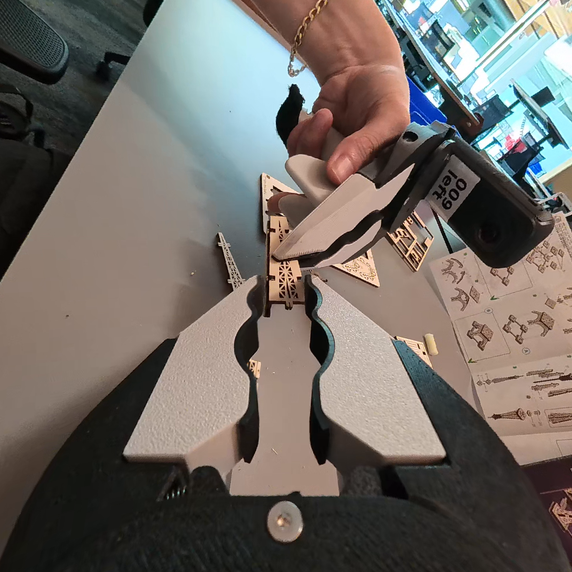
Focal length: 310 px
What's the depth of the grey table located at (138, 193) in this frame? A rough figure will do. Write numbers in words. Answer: Twenty-three centimetres
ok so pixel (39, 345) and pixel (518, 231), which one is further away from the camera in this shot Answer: Pixel (518, 231)
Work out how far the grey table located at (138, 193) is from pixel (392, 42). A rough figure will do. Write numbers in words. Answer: Twenty-one centimetres
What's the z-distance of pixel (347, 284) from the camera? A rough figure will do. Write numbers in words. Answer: Thirty-four centimetres
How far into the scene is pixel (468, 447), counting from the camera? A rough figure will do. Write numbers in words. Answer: Six centimetres
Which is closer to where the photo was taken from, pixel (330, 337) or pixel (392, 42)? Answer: Pixel (330, 337)
